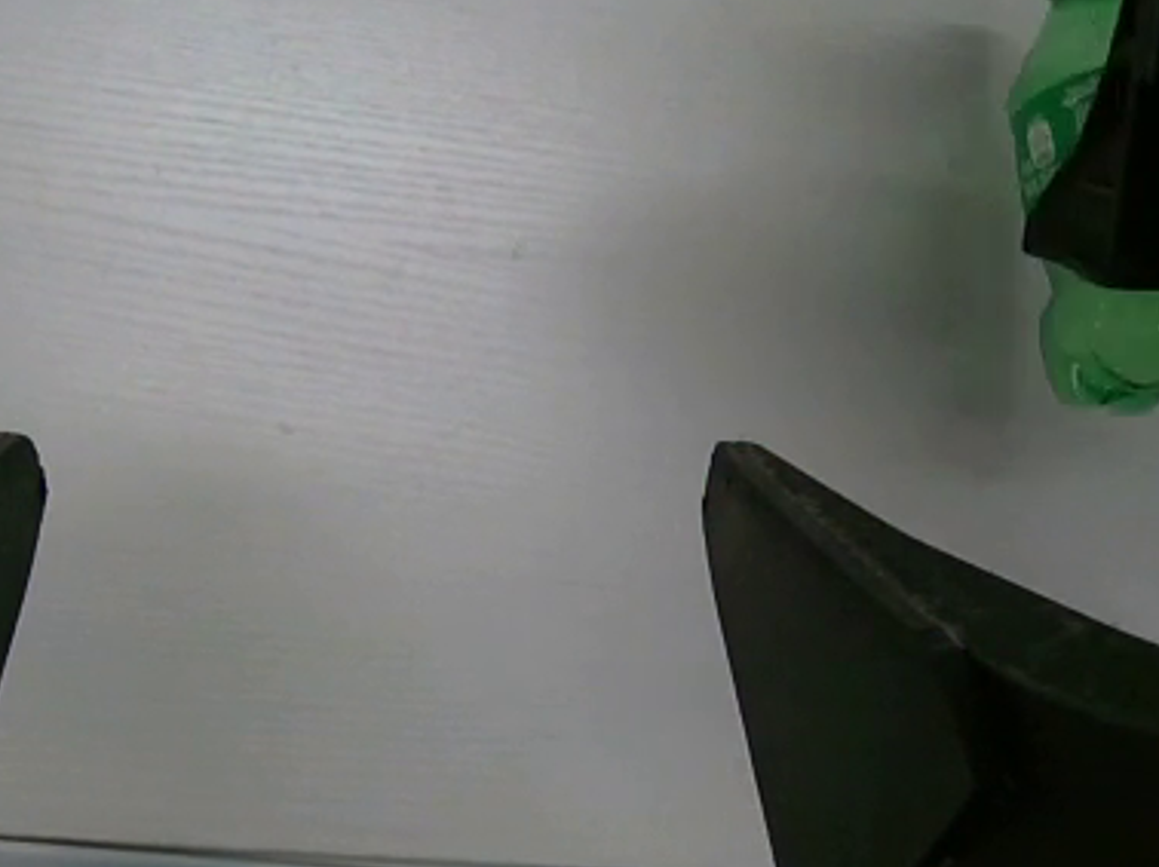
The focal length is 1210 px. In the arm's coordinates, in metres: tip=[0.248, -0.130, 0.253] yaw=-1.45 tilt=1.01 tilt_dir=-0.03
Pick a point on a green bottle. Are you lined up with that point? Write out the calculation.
Green bottle: pixel (1123, 350)
Where the gripper would land if lowered vertically: (224, 463)
Gap right in the picture ≈ 0.254 m
Gap up in the picture ≈ 0.033 m
Picture right, in the arm's axes = (cos(yaw), sin(yaw)) = (cos(-1.45), sin(-1.45)) = (0.121, -0.993)
Picture up, in the arm's axes = (-sin(yaw), cos(yaw)) = (0.993, 0.121)
Move = gap right × picture right + gap up × picture up = 0.254 × (0.121, -0.993) + 0.033 × (0.993, 0.121) = (0.064, -0.248) m
Goal = tip + move = (0.248, -0.130) + (0.064, -0.248) = (0.312, -0.378) m
Distance to move = √(0.064² + (-0.248)²) = 0.256 m
Lined up (within 0.02 m)? 0.256 ≥ 0.02, so no
